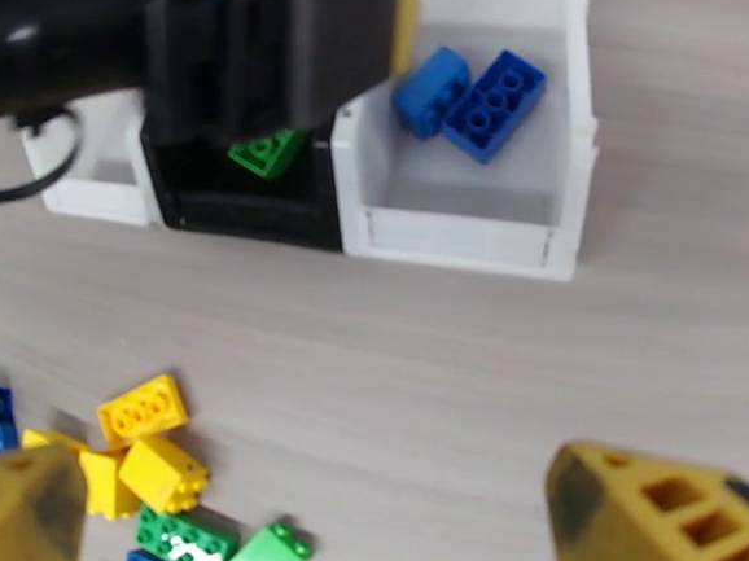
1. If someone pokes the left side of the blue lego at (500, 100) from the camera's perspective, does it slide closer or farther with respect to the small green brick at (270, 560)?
farther
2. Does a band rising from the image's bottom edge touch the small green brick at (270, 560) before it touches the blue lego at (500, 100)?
yes
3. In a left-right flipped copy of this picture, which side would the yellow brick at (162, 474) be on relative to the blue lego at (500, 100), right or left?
right
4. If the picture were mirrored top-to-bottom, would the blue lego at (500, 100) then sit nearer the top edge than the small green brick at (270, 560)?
no
